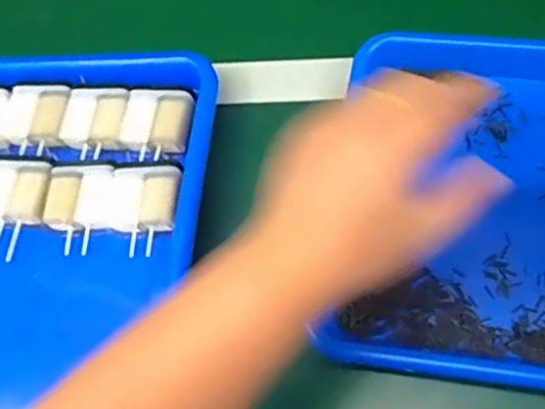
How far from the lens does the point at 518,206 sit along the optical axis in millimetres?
406

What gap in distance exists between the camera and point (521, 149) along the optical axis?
423 mm

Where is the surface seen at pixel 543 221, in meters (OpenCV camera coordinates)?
(0.185, 0.012, 0.397)

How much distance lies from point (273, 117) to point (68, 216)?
165mm

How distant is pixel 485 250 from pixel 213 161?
0.223 metres

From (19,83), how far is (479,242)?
0.372 metres

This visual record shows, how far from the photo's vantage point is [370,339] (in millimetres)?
398

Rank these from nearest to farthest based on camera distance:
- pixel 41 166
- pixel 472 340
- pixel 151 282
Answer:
pixel 472 340, pixel 151 282, pixel 41 166

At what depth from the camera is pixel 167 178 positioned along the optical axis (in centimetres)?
45.4

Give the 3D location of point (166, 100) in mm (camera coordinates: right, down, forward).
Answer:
(-76, -78, 482)

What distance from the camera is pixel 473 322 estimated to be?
38.4cm

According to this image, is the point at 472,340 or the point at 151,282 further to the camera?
the point at 151,282

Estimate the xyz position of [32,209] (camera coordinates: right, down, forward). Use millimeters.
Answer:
(-166, 4, 477)

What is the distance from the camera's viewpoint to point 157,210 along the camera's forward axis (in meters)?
0.450

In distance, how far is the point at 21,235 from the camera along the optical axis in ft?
1.576

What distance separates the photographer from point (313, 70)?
19.31 inches

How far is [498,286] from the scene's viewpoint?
38.9 centimetres

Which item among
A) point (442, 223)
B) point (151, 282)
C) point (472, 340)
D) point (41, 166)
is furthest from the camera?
point (41, 166)

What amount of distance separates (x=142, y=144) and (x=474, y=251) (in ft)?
0.835

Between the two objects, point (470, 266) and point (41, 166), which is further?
point (41, 166)

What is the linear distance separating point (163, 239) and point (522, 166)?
0.258m

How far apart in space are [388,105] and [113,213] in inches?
10.15
